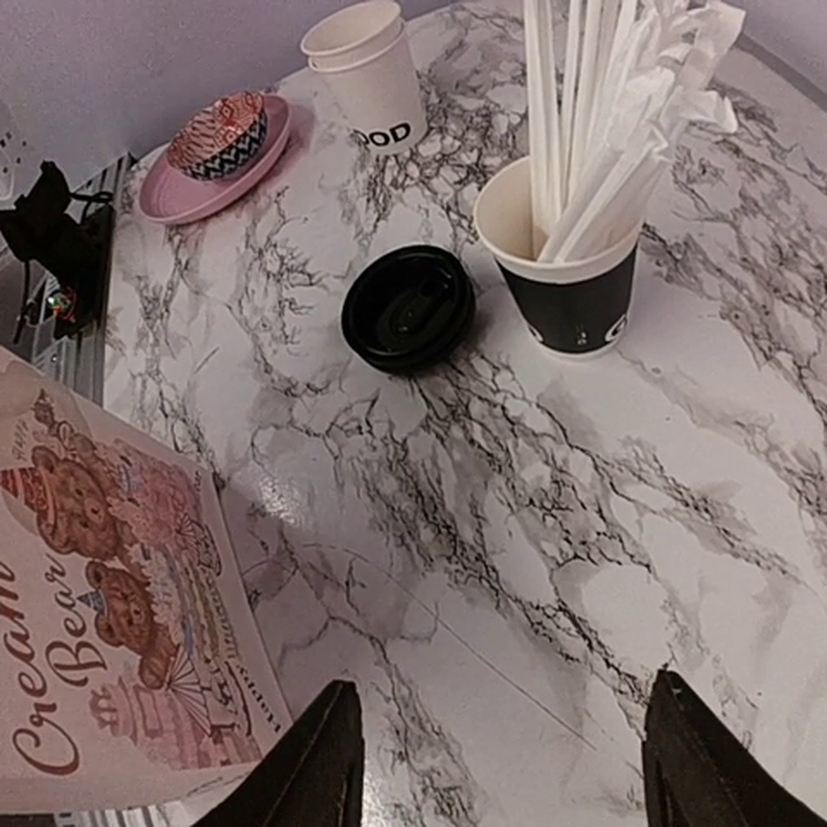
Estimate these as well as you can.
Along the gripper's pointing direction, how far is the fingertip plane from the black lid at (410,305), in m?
Roughly 0.328 metres.
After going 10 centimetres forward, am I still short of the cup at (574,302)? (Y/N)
Y
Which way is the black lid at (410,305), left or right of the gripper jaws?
From what I can see, left.
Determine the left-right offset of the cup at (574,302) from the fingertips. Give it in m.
I'd say 0.040 metres to the right.
